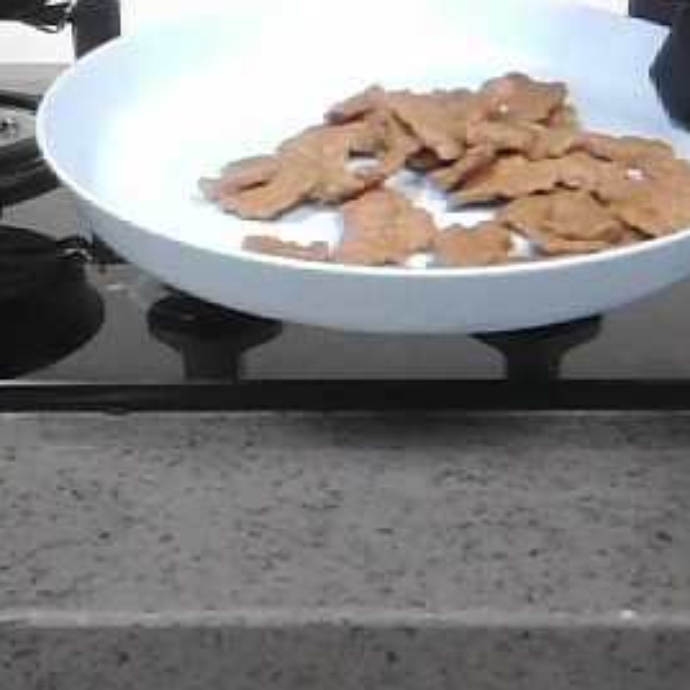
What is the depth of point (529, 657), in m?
0.234
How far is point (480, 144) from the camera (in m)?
0.300
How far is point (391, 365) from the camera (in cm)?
86.5
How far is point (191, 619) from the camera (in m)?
0.233
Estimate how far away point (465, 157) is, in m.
0.300
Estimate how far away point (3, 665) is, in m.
0.236
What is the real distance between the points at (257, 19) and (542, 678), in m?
0.232
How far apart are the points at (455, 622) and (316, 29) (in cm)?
22.3
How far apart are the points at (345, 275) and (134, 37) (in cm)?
15.3
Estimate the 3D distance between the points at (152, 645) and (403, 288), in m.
0.082
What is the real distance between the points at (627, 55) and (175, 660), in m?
0.228
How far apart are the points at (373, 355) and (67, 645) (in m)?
0.635
